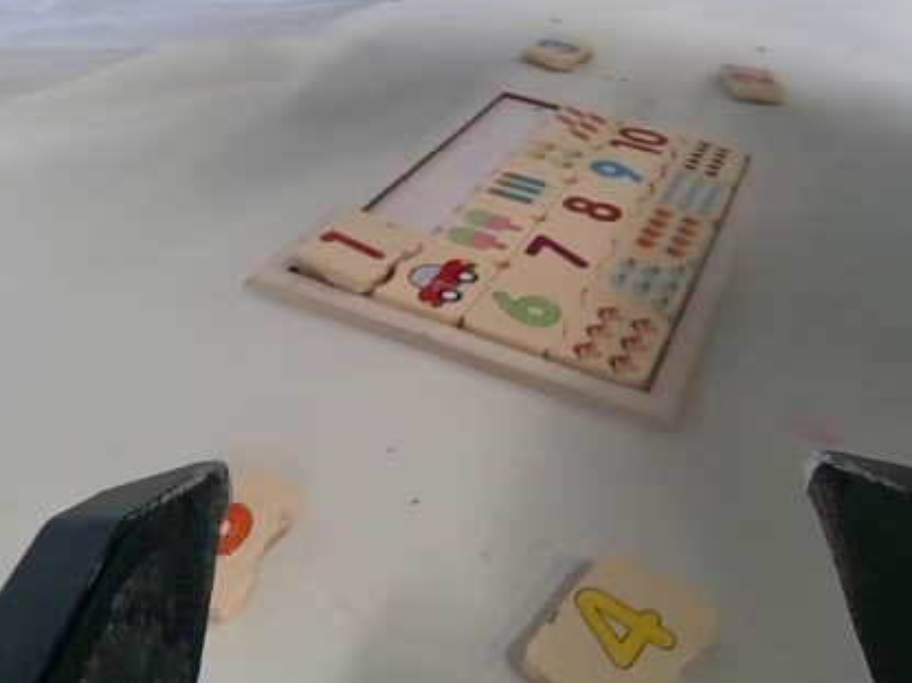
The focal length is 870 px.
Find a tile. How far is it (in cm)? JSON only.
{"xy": [627, 629], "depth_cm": 17.1}
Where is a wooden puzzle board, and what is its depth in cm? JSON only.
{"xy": [486, 168], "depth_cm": 33.9}
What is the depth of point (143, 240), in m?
0.276
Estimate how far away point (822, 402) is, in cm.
24.4
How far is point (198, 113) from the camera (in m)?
0.355
